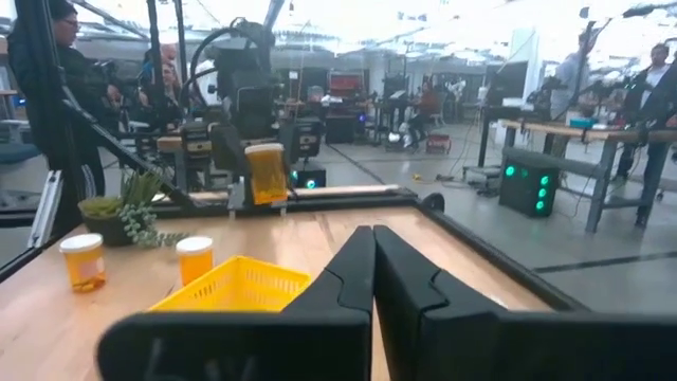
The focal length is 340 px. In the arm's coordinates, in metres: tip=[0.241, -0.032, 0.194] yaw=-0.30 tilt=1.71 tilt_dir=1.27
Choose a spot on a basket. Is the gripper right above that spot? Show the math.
Basket: pixel (248, 285)
Spot straight below the gripper: below the image
Gap right in the image ~ -0.121 m
Gap up in the image ~ 0.285 m
Image right, in the arm's axes = (cos(yaw), sin(yaw)) = (cos(-0.30), sin(-0.30)) = (0.955, -0.296)
Image up, in the arm's axes = (-sin(yaw), cos(yaw)) = (0.296, 0.955)
Move = gap right * image right + gap up * image up = -0.121 * (0.955, -0.296) + 0.285 * (0.296, 0.955) = (-0.031, 0.308) m
Goal = tip + move = (0.241, -0.032) + (-0.031, 0.308) = (0.210, 0.276) m
Length of the move = sqrt((-0.031)**2 + 0.308**2) = 0.310 m
Lined up (within 0.02 m)? 0.310 >= 0.02, so no
